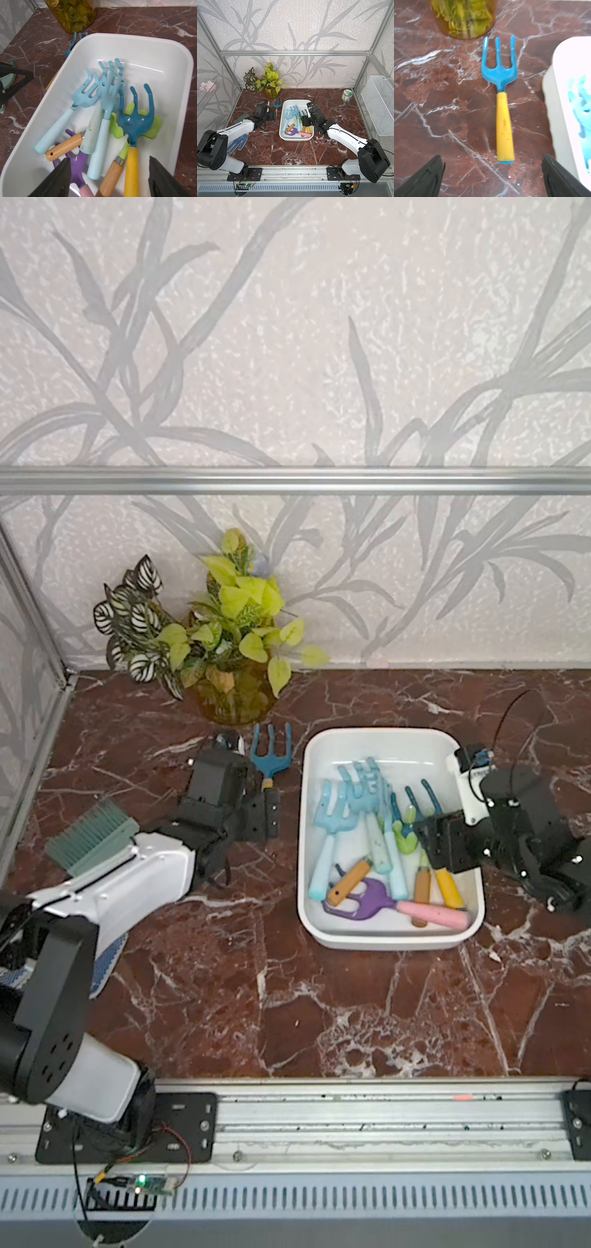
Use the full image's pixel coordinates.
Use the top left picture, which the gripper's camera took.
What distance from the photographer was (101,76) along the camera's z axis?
30.2cm

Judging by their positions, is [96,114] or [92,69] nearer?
[96,114]

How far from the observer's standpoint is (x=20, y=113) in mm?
349

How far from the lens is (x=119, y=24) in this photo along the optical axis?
1.195ft

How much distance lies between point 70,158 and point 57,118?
90mm

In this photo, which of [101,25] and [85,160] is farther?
[101,25]

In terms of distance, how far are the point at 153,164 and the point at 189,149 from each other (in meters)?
0.164

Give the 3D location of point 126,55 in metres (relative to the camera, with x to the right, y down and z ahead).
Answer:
(0.069, -0.098, 0.268)

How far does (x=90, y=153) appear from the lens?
0.657ft

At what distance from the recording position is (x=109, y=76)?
0.724ft

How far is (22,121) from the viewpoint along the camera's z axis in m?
0.334

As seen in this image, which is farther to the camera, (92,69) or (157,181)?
(92,69)

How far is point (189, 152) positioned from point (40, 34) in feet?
1.990

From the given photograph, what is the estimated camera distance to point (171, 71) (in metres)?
0.215

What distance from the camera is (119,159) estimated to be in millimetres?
201

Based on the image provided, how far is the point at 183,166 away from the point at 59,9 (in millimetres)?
500

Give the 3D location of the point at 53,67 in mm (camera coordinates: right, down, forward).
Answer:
(-148, -96, 384)
